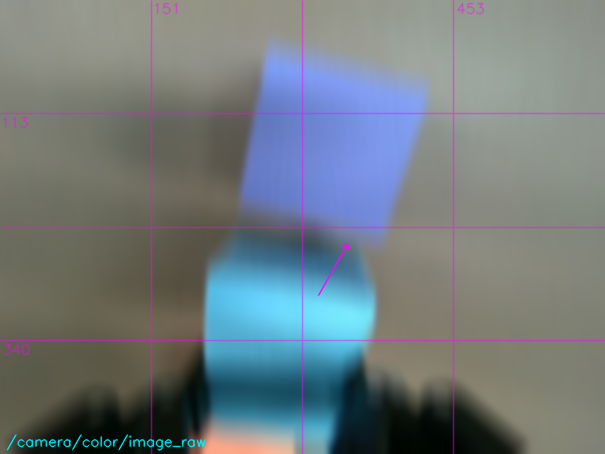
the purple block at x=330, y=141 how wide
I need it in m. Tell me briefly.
Just about 0.059 m.
